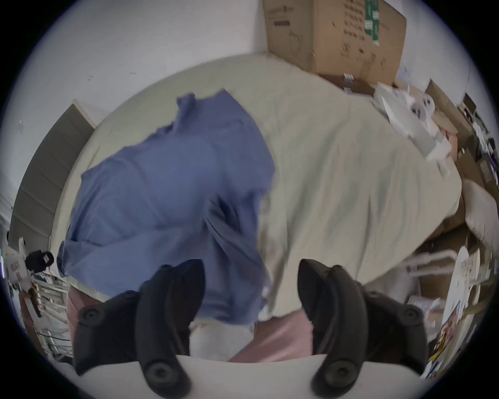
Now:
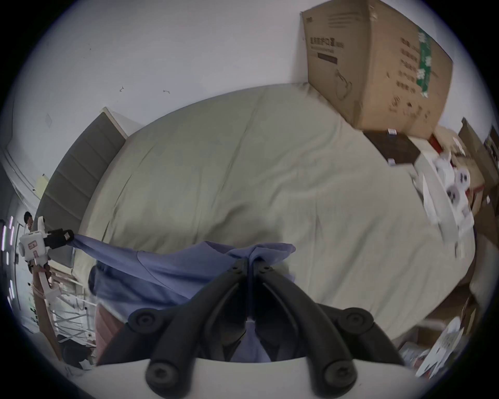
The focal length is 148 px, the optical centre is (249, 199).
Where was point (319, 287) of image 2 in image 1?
[297, 170]
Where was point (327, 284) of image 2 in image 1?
[305, 167]
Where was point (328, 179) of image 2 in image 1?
[286, 97]
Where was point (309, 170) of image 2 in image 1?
[267, 94]
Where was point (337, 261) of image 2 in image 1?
[310, 147]
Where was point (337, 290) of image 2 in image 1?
[319, 172]
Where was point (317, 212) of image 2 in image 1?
[278, 116]
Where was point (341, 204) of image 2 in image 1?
[301, 110]
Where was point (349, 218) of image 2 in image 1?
[311, 118]
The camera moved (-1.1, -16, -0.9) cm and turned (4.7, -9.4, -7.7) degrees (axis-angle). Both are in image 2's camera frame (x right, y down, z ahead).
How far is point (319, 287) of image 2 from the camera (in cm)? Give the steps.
Match in image 1: (297, 170)
Lens distortion: too large to triangulate
Depth by eye: about 20.1 cm
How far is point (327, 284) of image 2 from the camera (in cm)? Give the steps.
Match in image 1: (305, 167)
Lens distortion: too large to triangulate
Depth by eye: about 20.0 cm
